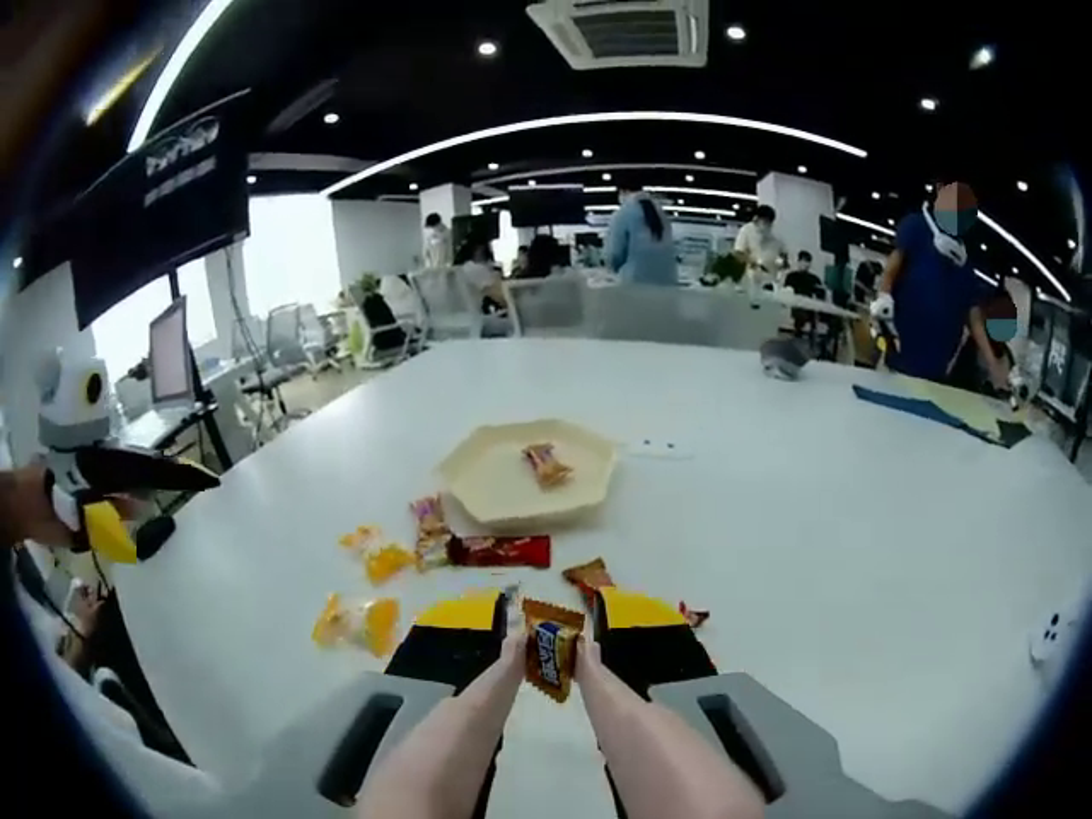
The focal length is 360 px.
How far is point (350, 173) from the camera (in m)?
3.664
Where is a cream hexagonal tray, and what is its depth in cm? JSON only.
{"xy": [487, 473], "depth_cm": 44.0}
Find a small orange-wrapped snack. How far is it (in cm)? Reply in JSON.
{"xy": [551, 473], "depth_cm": 41.3}
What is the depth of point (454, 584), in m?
0.290
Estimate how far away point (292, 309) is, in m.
2.206
